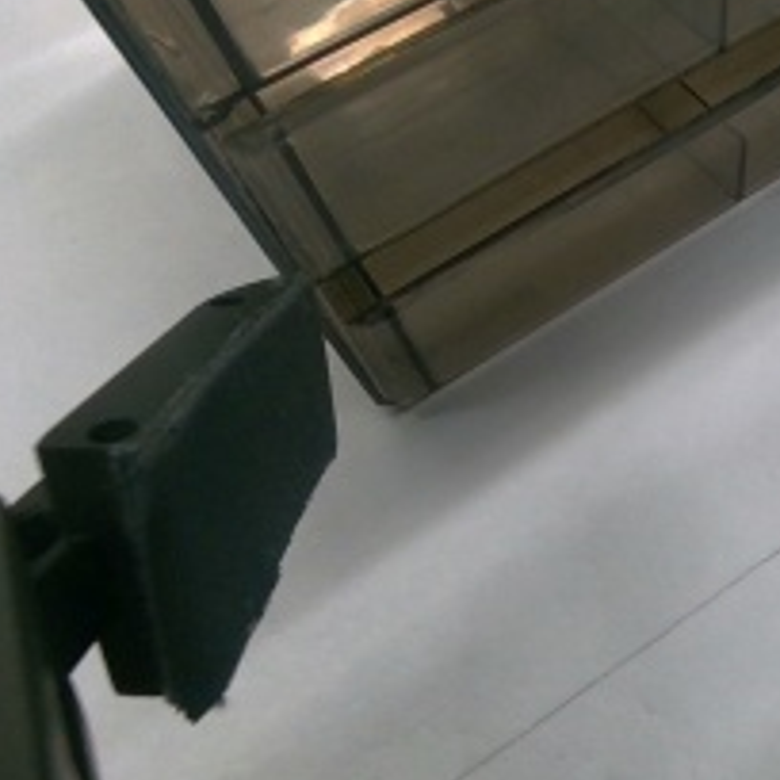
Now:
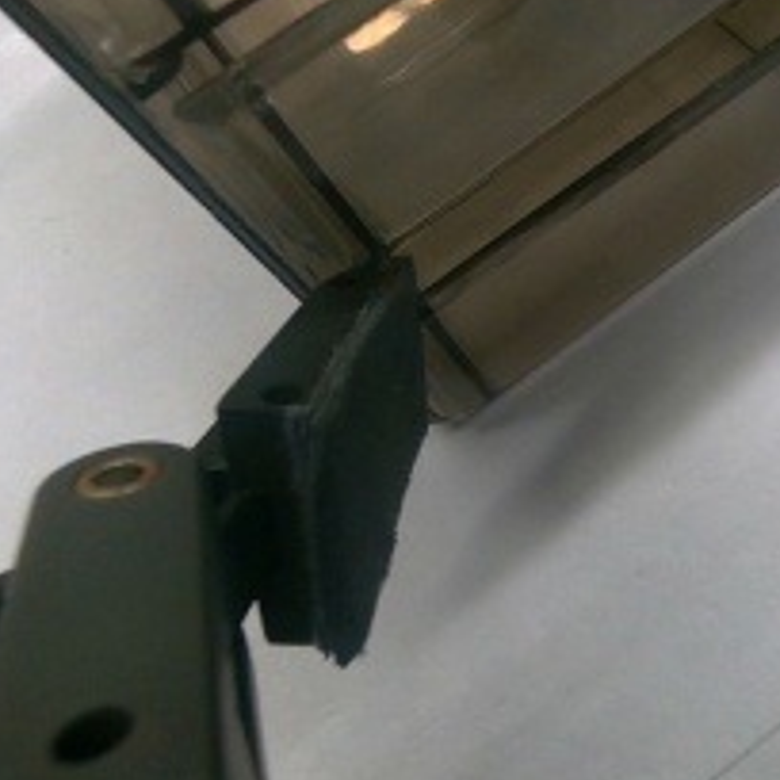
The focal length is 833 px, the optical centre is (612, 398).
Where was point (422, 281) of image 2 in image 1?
[383, 288]
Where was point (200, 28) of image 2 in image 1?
[249, 88]
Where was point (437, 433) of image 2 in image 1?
[382, 417]
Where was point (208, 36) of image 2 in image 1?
[252, 94]
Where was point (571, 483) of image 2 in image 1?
[490, 463]
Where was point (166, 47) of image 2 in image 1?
[228, 99]
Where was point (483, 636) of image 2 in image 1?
[406, 579]
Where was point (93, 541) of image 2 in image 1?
on the gripper
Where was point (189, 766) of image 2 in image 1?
on the gripper
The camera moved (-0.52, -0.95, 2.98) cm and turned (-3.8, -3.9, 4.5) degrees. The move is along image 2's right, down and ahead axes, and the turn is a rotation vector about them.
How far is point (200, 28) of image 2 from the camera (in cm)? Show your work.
Match in image 1: (249, 88)
Lens distortion: small
With the camera's turn undone = (249, 88) rotated by (3.8, 3.9, -4.5) degrees = (281, 61)
Parallax in x = 281 - 200 = 81 px
Pixels from centre = 281 - 612 = -331 px
Depth = (focal length * move right - pixels from centre * move ahead) / parallax = (833 * (-0.52) - (-331) * 2.98) / 81 = (-433.16 - (-986.38)) / 81 = 553.22 / 81 = 6.8 cm
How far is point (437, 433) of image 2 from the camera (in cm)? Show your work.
Match in image 1: (382, 417)
Lens distortion: small
With the camera's turn undone = (382, 417) rotated by (3.8, 3.9, -4.5) degrees = (442, 377)
Parallax in y = 377 - 433 = -56 px
Pixels from centre = 377 - 398 = -21 px
Depth = (focal length * move down - pixels from centre * move ahead) / parallax = (833 * (-0.95) - (-21) * 2.98) / (-56) = (-791.35 - (-62.58)) / (-56) = -728.77 / (-56) = 13.0 cm
